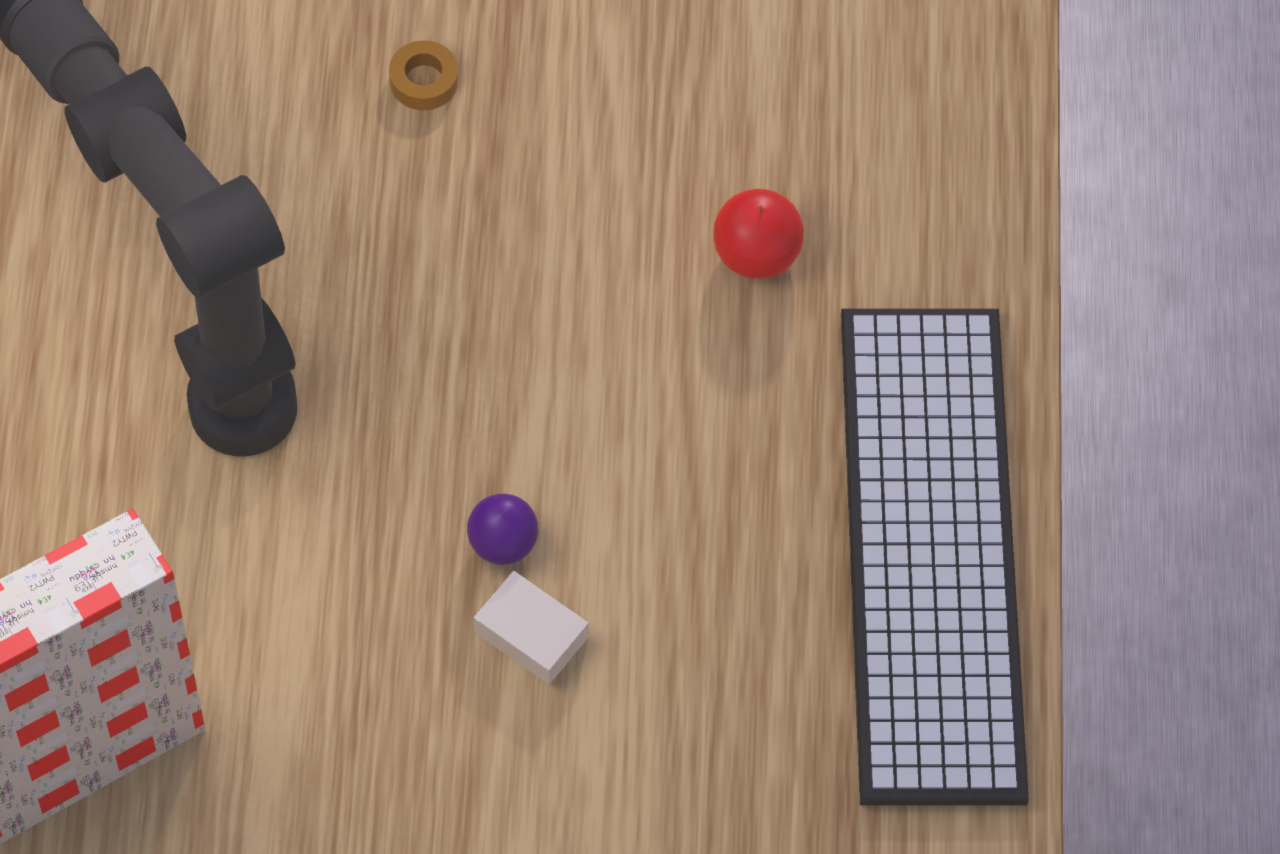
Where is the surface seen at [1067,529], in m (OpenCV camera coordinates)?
(0.449, 0.108, 3.996)

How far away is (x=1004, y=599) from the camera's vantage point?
3.01 m

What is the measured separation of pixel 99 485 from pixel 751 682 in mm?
548

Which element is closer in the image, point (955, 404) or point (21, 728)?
point (21, 728)

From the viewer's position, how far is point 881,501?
3048 mm

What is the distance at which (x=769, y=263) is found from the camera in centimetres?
311.0

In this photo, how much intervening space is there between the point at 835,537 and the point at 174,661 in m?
0.56

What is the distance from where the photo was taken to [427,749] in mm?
2957

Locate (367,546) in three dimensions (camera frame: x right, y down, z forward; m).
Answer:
(-0.218, 0.095, 3.035)

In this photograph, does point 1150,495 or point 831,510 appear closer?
point 831,510

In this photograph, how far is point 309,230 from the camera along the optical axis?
3.17 metres

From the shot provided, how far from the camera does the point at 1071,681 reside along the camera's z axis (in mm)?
3917

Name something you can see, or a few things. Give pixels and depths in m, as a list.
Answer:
- keyboard (932,559): 3.026 m

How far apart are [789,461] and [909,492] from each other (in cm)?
10.2

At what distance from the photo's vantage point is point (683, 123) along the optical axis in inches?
126.89

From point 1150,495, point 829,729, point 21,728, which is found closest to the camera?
point 21,728

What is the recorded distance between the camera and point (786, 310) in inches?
123.72

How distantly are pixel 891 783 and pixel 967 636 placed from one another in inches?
5.51
